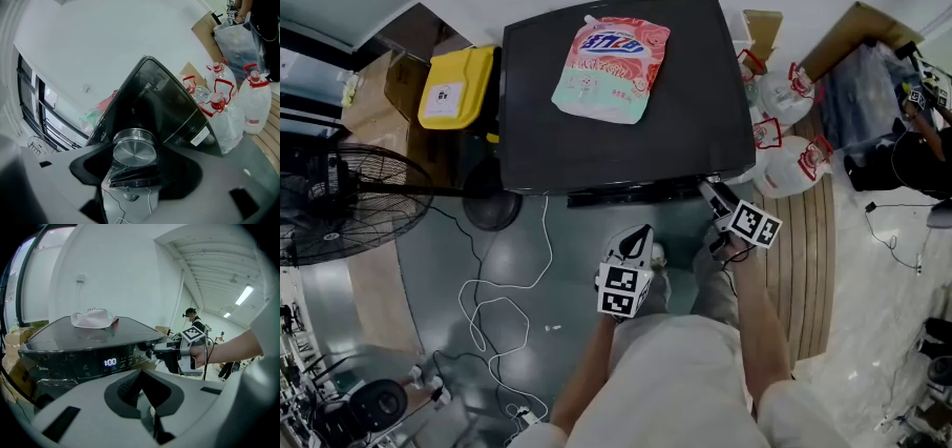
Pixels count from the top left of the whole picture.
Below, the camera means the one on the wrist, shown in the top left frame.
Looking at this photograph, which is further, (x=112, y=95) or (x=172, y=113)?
(x=112, y=95)

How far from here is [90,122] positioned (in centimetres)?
24.0

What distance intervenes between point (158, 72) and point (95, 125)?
0.280 meters

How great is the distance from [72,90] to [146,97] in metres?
1.156

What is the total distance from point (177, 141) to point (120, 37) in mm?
904

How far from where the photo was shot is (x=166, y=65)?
695 millimetres

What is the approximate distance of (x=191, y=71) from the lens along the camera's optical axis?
0.686m

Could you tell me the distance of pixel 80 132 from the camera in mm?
1526

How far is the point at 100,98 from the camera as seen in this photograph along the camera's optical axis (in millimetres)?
849

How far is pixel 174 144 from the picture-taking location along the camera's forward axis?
0.122 metres

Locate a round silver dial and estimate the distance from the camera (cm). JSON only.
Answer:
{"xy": [133, 149], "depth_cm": 8.9}

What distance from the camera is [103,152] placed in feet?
0.216

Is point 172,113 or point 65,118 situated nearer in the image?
point 172,113

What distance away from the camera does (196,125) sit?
10.0cm

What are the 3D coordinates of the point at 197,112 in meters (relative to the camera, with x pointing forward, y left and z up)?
(0.092, -0.080, -0.002)

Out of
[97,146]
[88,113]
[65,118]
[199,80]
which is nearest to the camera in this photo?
[97,146]

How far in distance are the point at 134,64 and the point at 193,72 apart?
2.189 feet

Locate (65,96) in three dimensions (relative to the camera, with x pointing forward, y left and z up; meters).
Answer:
(0.772, 1.060, 0.213)
